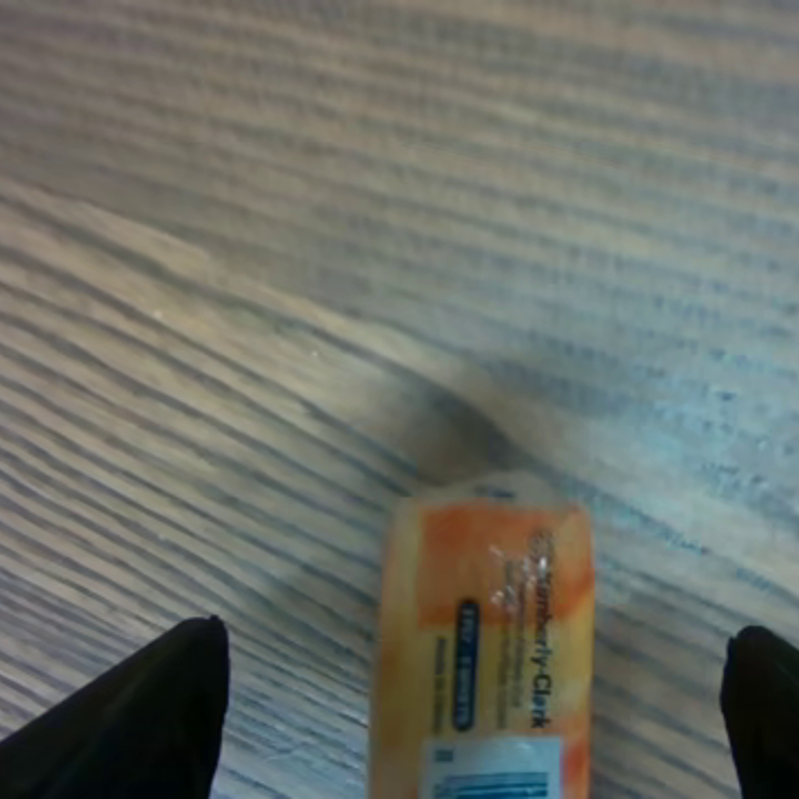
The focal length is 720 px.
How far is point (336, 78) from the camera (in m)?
0.15
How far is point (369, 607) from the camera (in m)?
0.13
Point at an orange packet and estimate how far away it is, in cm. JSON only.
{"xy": [480, 706], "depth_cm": 8.1}
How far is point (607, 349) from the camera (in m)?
0.14
